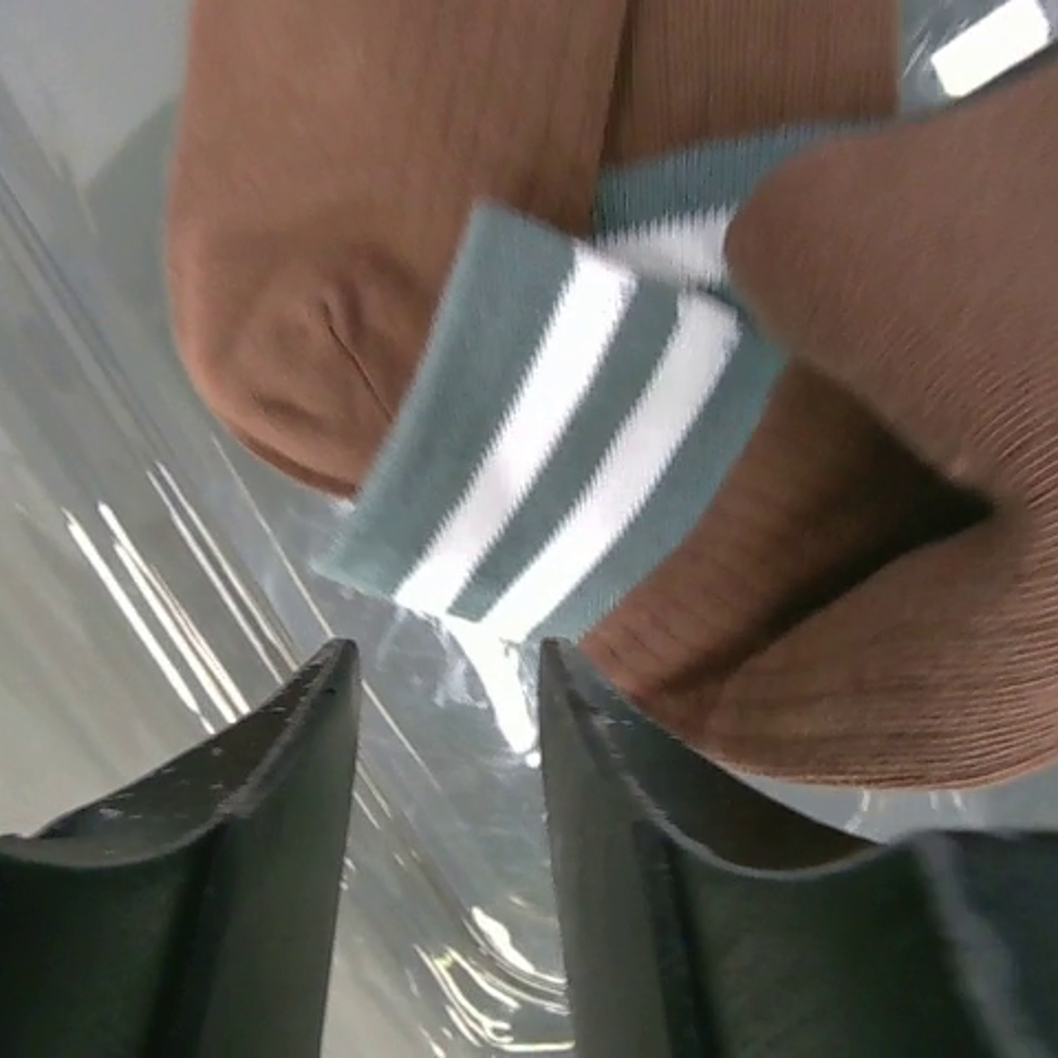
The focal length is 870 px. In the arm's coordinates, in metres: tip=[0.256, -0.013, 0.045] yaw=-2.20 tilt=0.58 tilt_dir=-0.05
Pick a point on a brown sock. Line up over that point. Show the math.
Brown sock: at (966, 265)
Spot straight below the gripper: (505, 574)
Error right in the picture ≈ 0.066 m
Error up in the picture ≈ 0.068 m
Picture right, in the arm's axes = (cos(yaw), sin(yaw)) = (cos(-2.20), sin(-2.20)) = (-0.589, -0.808)
Picture up, in the arm's axes = (-sin(yaw), cos(yaw)) = (0.808, -0.589)
Move = error right · picture right + error up · picture up = 0.066 · (-0.589, -0.808) + 0.068 · (0.808, -0.589) = (0.016, -0.093) m
Target = tip + move = (0.256, -0.013) + (0.016, -0.093) = (0.272, -0.106) m
Distance to move = √(0.016² + (-0.093)²) = 0.094 m
Lined up before the move (within 0.02 m)? 0.094 ≥ 0.02, so no
